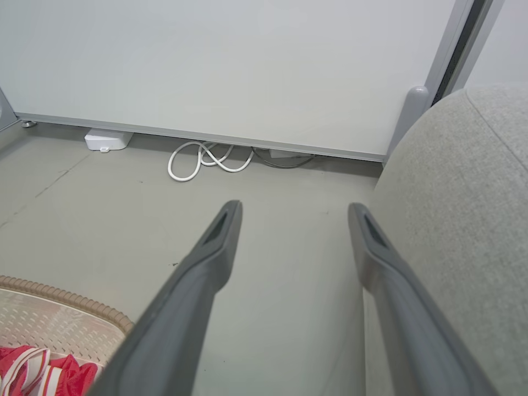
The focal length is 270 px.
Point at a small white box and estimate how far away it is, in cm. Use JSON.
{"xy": [106, 139], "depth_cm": 66.5}
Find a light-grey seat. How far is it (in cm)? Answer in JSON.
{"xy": [524, 220], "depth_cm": 13.2}
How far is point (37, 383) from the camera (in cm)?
27.6
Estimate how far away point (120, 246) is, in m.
0.476
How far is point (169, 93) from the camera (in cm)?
56.9
